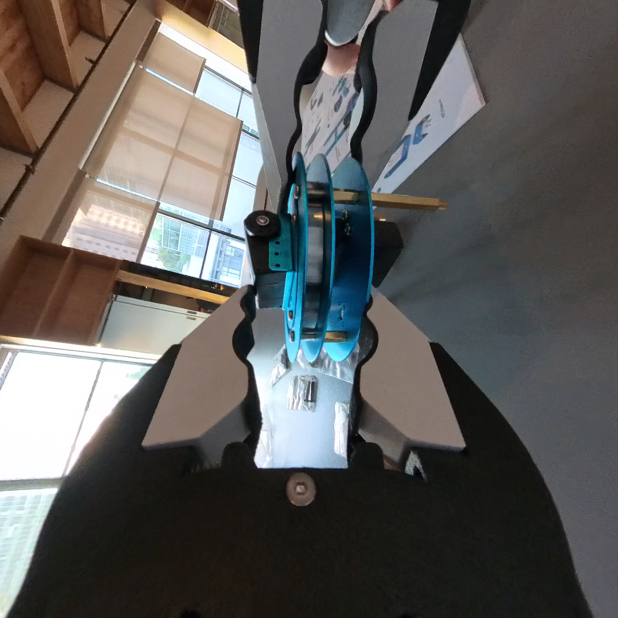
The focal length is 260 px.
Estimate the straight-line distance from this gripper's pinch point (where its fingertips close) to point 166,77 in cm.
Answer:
617.1

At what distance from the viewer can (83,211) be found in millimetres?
3224

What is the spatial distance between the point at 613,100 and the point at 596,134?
0.013m

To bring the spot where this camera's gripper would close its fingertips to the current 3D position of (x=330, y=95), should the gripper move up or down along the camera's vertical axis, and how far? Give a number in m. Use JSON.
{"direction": "up", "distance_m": 0.333}

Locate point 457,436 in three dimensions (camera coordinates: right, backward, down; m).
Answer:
(0.036, -0.063, 0.031)

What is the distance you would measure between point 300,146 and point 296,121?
454 mm

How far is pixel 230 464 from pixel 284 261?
0.094m

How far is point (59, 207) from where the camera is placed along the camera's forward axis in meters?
2.958

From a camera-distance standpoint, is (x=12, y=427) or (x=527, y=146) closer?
(x=527, y=146)

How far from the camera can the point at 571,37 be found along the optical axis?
5.07 inches

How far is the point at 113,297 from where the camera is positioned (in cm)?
290.6

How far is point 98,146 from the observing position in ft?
11.364

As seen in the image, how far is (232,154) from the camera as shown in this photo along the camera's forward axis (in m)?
4.616

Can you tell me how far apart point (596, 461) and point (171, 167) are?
4.962 meters

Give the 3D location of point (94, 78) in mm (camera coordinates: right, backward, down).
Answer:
(-2838, -3435, -3051)

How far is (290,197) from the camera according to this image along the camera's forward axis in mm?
140

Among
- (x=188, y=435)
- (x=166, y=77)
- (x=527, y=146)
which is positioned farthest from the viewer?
(x=166, y=77)

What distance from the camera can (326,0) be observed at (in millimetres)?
107

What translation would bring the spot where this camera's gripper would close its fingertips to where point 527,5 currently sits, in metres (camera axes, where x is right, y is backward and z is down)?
(0.129, 0.000, -0.165)

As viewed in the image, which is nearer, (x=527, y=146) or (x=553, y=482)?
(x=553, y=482)

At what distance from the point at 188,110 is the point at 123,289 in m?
3.342

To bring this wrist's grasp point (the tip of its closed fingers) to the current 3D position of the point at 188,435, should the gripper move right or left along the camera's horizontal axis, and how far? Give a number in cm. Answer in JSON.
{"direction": "left", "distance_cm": 2.9}

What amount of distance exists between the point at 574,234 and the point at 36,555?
0.626 ft

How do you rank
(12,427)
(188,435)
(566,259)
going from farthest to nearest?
(12,427), (566,259), (188,435)

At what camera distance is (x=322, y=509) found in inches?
1.87

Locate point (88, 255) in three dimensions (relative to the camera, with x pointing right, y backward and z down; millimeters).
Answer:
(-2325, -2728, -560)

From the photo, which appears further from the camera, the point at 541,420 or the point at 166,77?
the point at 166,77
